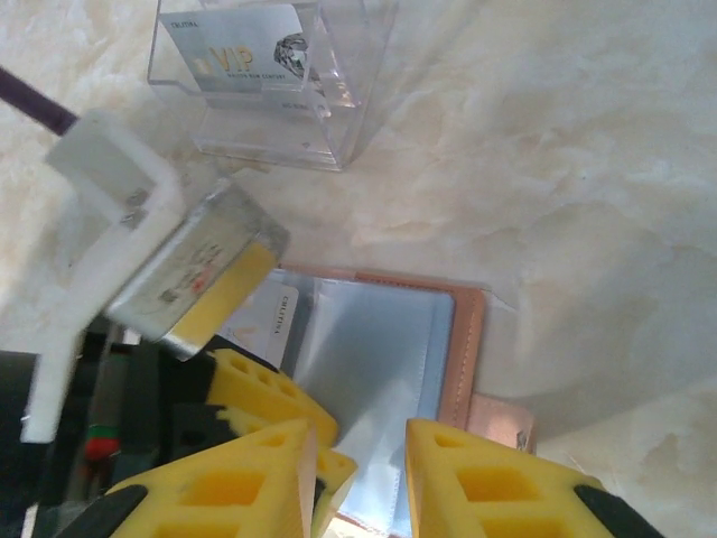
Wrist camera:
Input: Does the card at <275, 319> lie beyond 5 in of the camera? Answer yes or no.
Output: yes
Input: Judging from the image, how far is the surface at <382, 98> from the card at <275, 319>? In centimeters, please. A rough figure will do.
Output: 12
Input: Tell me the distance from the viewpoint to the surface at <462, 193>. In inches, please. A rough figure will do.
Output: 7
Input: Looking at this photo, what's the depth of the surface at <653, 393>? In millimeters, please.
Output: 148
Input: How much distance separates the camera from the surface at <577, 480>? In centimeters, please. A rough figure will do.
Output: 6
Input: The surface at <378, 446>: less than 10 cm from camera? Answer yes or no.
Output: no
